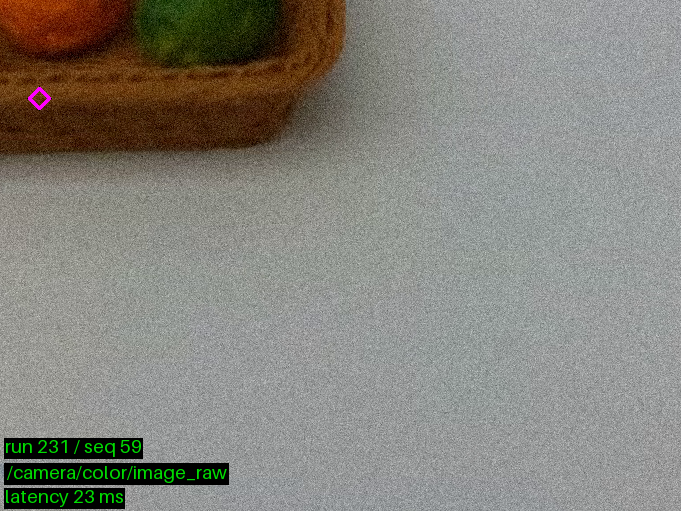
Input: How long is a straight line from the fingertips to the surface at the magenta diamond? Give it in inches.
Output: 15.4 inches
